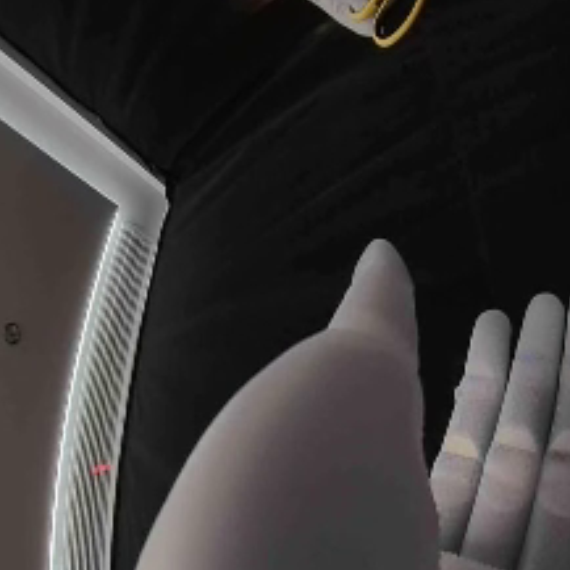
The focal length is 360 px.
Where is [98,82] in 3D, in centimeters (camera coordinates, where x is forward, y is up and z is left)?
(141.7, 70.5, 81.3)

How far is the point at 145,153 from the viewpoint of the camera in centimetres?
169.2

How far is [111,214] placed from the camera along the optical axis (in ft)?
5.036

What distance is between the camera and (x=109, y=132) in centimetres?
157.3

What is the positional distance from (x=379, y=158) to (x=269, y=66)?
2.513ft

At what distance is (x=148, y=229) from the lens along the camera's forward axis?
5.468 feet

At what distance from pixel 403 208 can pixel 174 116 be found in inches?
47.68

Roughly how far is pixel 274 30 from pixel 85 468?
1439 millimetres

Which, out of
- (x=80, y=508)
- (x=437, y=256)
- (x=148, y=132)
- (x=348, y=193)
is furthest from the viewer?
(x=148, y=132)

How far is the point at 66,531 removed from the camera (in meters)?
1.076

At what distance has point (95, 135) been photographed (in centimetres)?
152.4

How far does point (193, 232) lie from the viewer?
140.6 cm

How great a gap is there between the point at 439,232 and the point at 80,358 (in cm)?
132.1

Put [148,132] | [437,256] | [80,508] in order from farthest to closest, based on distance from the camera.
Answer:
[148,132]
[80,508]
[437,256]

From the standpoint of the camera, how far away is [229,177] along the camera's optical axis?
1333 millimetres

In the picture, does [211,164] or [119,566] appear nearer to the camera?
[119,566]

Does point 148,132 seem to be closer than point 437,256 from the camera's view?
No

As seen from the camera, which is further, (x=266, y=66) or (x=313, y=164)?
(x=266, y=66)

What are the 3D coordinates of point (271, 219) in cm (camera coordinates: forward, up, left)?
(101.6, 14.7, 3.9)

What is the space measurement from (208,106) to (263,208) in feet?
2.182

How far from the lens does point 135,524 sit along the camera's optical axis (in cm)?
108.5

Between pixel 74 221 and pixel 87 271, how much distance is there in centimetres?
17.2

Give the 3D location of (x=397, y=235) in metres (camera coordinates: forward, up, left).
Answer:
(0.677, 0.083, -0.215)
